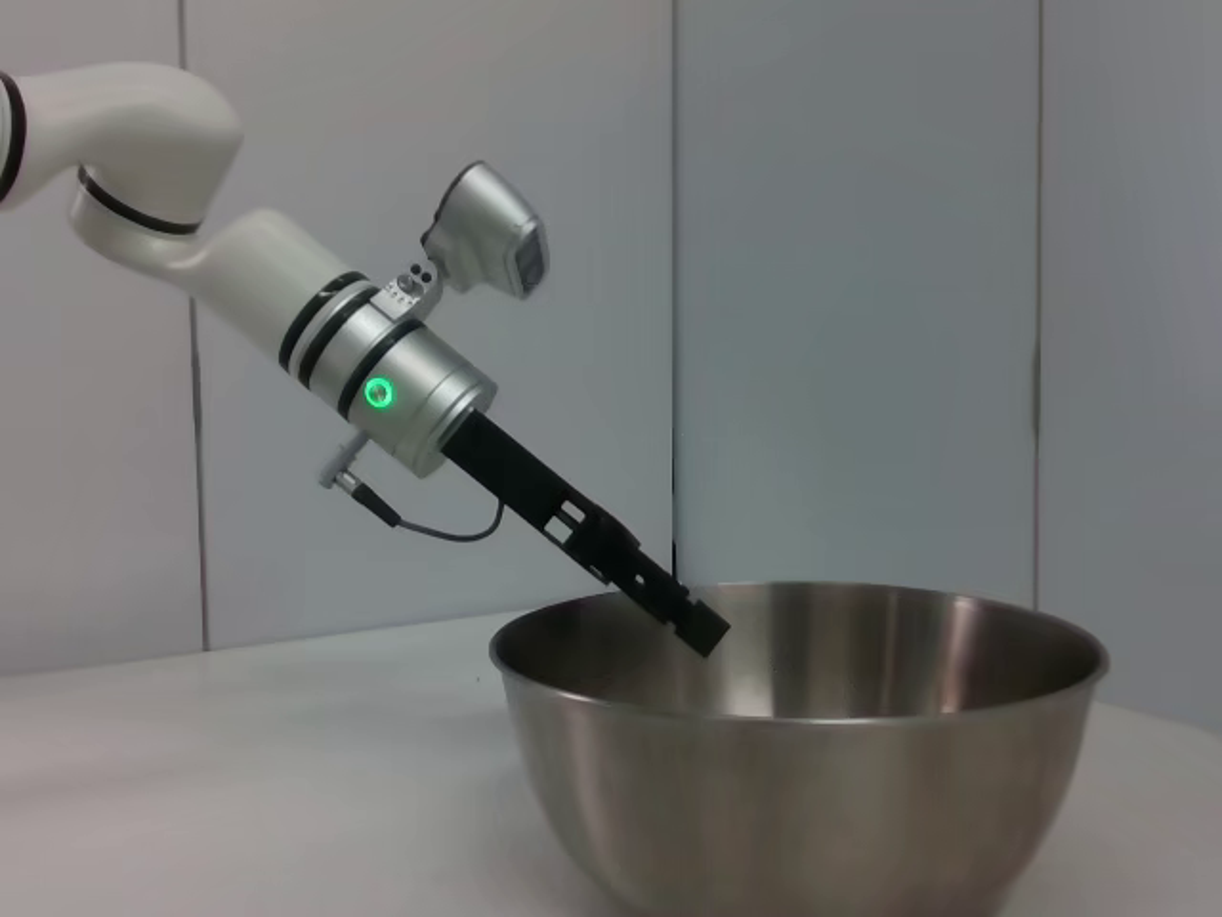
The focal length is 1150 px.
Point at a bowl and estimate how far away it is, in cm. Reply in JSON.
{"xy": [867, 755], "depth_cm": 32.0}
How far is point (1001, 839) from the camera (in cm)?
34.1
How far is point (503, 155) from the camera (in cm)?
89.9
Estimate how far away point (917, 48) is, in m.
0.744
